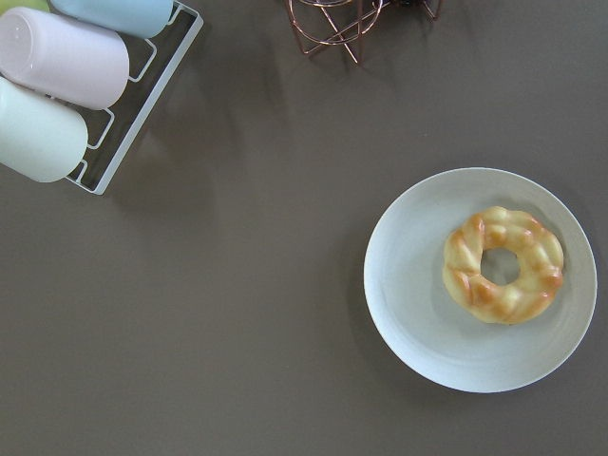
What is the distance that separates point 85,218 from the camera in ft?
1.586

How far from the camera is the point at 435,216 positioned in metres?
0.424

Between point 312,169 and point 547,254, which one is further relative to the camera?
point 312,169

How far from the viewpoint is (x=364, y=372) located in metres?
0.423

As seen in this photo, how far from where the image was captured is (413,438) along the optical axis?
410mm

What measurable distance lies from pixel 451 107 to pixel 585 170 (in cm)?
13.7

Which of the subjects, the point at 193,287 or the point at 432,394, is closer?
the point at 432,394

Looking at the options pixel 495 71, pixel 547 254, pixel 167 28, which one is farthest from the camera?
pixel 167 28

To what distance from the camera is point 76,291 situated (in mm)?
476

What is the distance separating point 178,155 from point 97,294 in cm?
17.2

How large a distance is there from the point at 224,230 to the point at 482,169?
0.848 feet

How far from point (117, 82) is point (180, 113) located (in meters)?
0.090

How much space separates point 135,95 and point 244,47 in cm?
12.9

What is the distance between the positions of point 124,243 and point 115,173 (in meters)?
0.079

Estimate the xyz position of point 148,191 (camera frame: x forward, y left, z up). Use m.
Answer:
(0.476, 0.168, 0.042)

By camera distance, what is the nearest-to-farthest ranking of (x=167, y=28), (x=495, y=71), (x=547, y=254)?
1. (x=547, y=254)
2. (x=495, y=71)
3. (x=167, y=28)

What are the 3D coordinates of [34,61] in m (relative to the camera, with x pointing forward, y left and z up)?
(0.340, 0.209, 0.131)

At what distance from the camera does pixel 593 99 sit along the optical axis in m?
0.420

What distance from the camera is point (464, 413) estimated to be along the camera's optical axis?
16.00 inches

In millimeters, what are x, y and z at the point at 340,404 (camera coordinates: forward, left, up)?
(423, -35, -166)

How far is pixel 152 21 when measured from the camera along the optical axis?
1.328 feet

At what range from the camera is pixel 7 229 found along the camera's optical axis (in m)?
0.497

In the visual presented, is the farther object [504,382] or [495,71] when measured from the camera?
[495,71]
